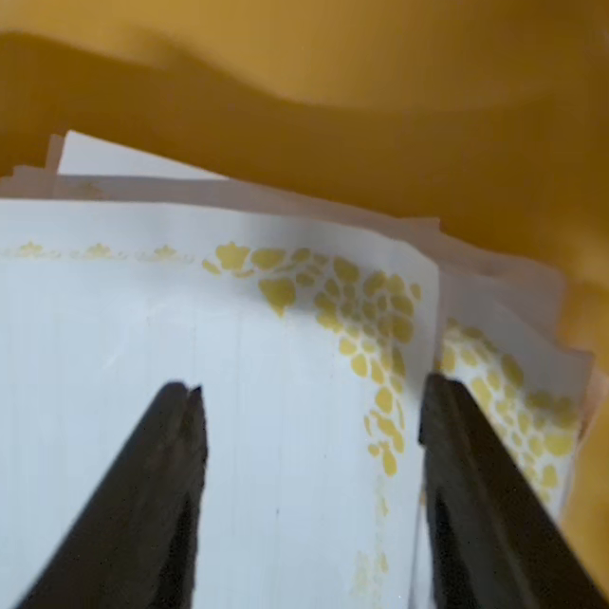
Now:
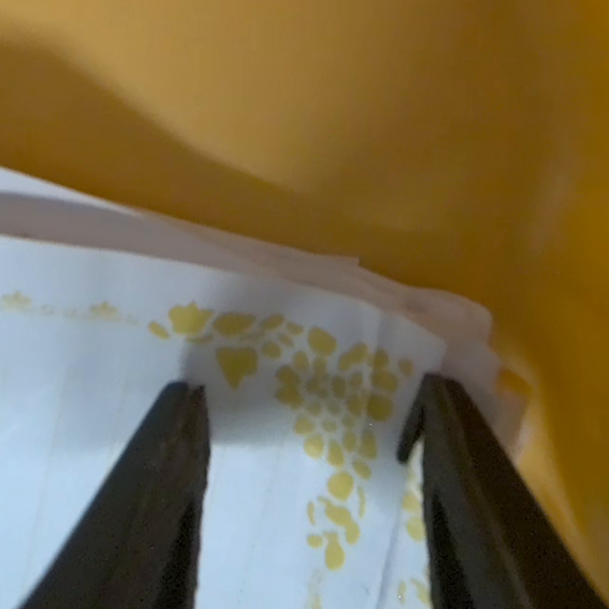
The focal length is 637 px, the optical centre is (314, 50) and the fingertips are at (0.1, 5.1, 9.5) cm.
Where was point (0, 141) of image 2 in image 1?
[172, 130]
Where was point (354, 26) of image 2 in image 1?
[450, 37]
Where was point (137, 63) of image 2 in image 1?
[279, 65]
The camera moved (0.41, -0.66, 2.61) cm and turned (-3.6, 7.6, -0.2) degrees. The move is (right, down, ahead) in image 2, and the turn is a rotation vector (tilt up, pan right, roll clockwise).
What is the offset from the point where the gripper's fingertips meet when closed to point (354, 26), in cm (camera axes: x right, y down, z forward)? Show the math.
Same point in image 1: (450, 37)
Lens distortion: small
Without the rotation = (450, 37) rotated by (3.6, -7.6, 0.2) degrees = (364, -2)
Disparity in y = -2 - 26 = -28 px
Pixels from centre = -2 - 50 = -52 px
Depth = (focal length * move down - pixels from centre * move ahead) / disparity = (637 * (-0.66) - (-52) * 2.61) / (-28) = (-420.42 - (-135.72)) / (-28) = -284.7 / (-28) = 10.2 cm
Right of the camera = (x - centre x) * depth / focal length = (354 - 314) * 10.2 / 637 = 0.6 cm
Down from the camera = (y - centre y) * depth / focal length = (26 - 50) * 10.2 / 637 = -0.4 cm
Offset = (right, down, depth) - fingertips = (0.6, -0.4, 10.2) - (0.1, 5.1, 9.5) = (0.5, -5.5, 0.7) cm
Between the fingers? no
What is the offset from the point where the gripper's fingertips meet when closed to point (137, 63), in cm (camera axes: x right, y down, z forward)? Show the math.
Same point in image 1: (279, 65)
Lens distortion: small
Without the rotation = (279, 65) rotated by (3.6, -7.6, 0.2) degrees = (193, 25)
Disparity in x = 193 - 137 = 56 px
Pixels from centre = 193 - 314 = -121 px
Depth = (focal length * move right - pixels from centre * move ahead) / disparity = (637 * 0.41 - (-121) * 2.61) / 56 = (261.17 - (-315.81)) / 56 = 576.98 / 56 = 10.3 cm
Right of the camera = (x - centre x) * depth / focal length = (137 - 314) * 10.3 / 637 = -2.9 cm
Down from the camera = (y - centre y) * depth / focal length = (63 - 50) * 10.3 / 637 = 0.2 cm
Offset = (right, down, depth) - fingertips = (-2.9, 0.2, 10.3) - (0.1, 5.1, 9.5) = (-3.0, -4.9, 0.8) cm
Between the fingers? no
